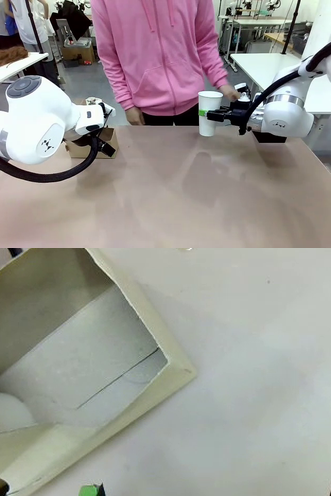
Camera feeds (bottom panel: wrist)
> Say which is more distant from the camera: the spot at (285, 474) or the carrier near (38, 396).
the carrier near (38, 396)
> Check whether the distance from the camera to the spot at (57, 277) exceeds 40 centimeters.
no
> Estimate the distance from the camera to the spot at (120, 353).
The depth is 25.4 centimeters.
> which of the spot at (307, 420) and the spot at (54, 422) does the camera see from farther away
The spot at (54, 422) sits farther back.
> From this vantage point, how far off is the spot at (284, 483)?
The depth is 22.2 centimeters.
